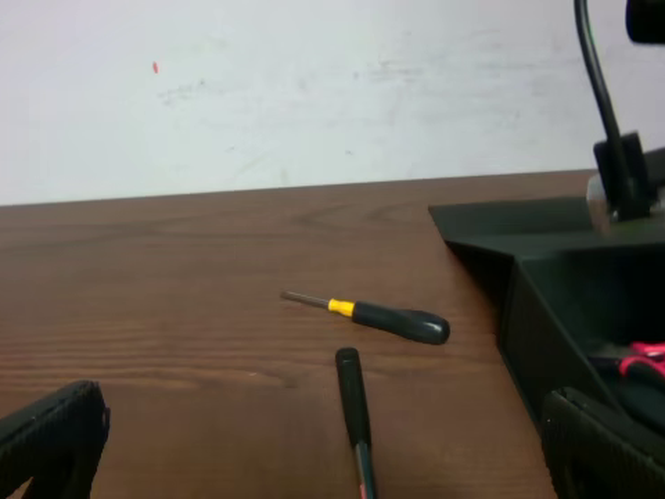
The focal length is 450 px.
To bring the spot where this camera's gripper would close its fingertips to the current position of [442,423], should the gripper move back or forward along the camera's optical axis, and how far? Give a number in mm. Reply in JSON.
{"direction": "forward", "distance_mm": 190}

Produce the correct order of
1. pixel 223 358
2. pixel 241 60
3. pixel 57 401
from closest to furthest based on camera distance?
pixel 57 401, pixel 223 358, pixel 241 60

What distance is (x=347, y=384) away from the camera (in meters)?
0.31

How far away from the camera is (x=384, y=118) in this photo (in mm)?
576

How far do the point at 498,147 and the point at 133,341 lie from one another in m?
0.50

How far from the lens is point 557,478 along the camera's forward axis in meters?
0.09

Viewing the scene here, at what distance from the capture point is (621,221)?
0.769ft

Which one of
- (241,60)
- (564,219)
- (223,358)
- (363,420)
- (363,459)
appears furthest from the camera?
(241,60)

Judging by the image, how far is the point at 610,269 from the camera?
0.31 metres

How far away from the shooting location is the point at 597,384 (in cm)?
21.0

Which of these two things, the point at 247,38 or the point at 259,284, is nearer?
the point at 259,284

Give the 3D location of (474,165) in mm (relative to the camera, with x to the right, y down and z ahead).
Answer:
(193, -114, 613)

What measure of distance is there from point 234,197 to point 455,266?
0.31 meters

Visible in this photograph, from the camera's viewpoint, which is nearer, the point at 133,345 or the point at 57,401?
the point at 57,401

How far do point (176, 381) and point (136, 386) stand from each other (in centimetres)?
2.9

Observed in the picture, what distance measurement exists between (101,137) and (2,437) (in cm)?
59.6

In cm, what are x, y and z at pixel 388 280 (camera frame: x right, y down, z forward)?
(5.2, 2.9, 42.1)

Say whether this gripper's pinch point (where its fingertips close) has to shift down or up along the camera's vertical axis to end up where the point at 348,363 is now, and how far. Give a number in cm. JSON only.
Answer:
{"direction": "down", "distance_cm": 4.8}

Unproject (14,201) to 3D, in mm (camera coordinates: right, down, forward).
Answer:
(-449, -67, 624)

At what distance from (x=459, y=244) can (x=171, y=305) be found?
10.93 inches

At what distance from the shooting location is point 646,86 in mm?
563

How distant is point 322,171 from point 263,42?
17.5cm

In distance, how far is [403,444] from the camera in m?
0.27

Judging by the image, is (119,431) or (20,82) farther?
(20,82)

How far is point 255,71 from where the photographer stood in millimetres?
543

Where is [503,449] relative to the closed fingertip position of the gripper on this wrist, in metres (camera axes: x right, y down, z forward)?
(0.104, 0.085, 0.172)

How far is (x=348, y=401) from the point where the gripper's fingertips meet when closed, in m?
0.21
